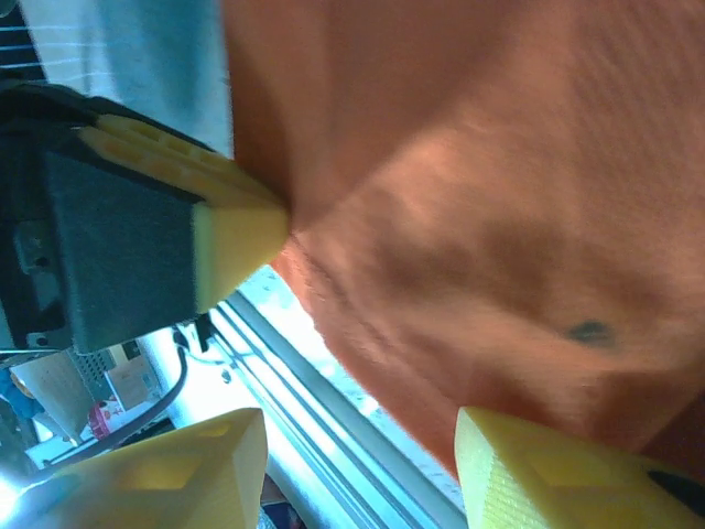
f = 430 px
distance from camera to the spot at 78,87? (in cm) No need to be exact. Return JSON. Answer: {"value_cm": 35}
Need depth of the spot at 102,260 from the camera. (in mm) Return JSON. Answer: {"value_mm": 109}
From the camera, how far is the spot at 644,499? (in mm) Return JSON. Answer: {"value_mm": 57}
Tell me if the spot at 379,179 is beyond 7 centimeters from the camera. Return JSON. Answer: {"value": true}
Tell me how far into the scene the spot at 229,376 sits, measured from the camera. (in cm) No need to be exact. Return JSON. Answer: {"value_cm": 32}
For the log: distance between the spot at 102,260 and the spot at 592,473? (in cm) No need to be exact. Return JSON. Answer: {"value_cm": 11}
